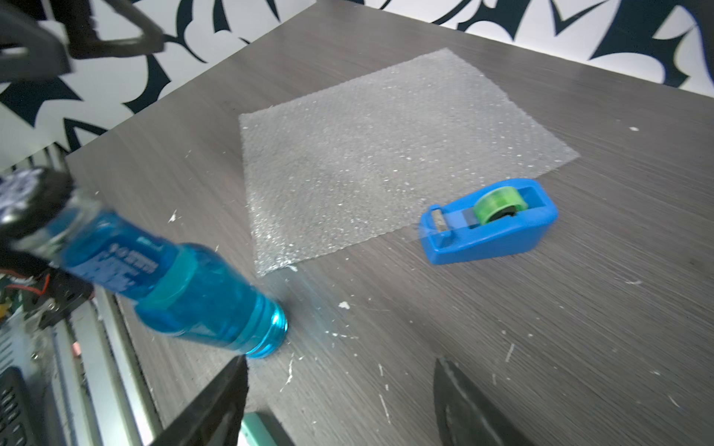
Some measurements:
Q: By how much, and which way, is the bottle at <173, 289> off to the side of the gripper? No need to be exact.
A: Should be 95 millimetres left.
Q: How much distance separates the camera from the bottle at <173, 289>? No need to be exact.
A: Roughly 137 millimetres from the viewpoint.
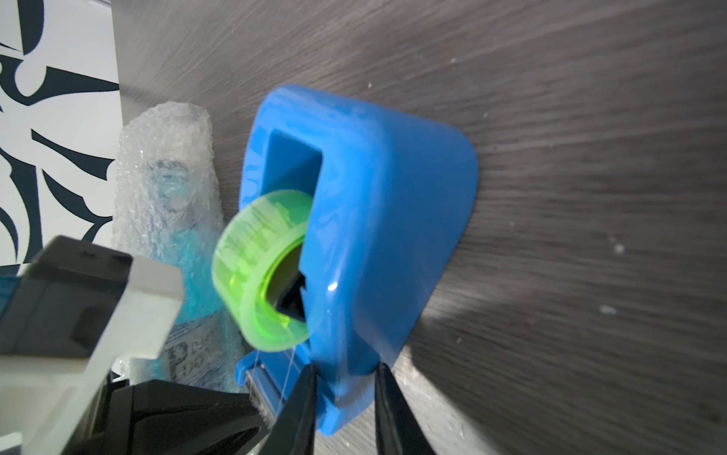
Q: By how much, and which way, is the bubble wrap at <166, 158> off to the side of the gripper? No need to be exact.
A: Should be 133 millimetres left.
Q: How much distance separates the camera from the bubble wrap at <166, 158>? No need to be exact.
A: Roughly 181 millimetres from the viewpoint.
